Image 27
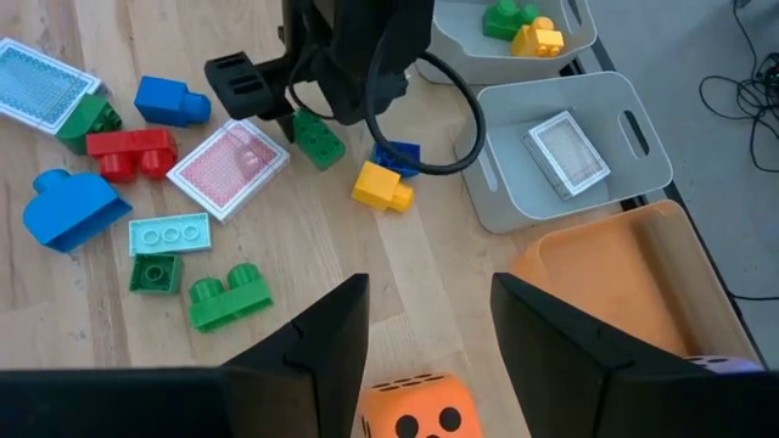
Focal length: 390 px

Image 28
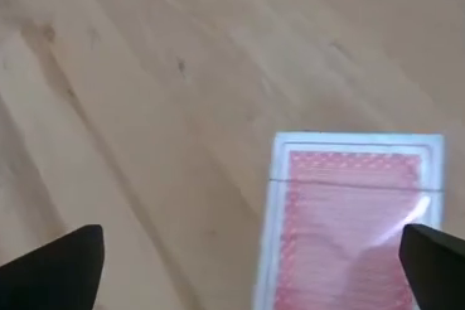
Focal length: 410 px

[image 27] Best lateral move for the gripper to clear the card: right.
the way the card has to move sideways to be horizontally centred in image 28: left.
